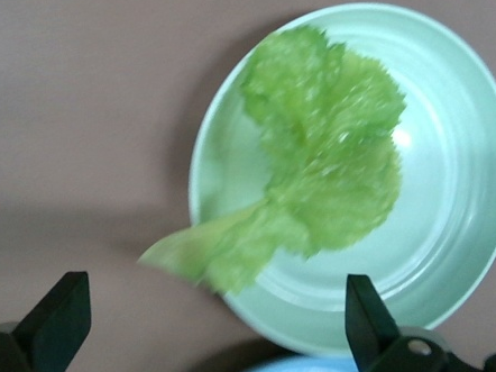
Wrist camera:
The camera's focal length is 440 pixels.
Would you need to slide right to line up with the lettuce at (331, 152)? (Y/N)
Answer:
Y
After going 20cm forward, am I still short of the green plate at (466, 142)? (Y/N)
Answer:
N
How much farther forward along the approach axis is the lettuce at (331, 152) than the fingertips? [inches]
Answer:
approximately 3.3in
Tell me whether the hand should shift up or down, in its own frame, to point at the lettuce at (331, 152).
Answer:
up
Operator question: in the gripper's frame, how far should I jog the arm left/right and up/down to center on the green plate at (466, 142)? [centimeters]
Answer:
right by 14.7cm, up by 4.8cm
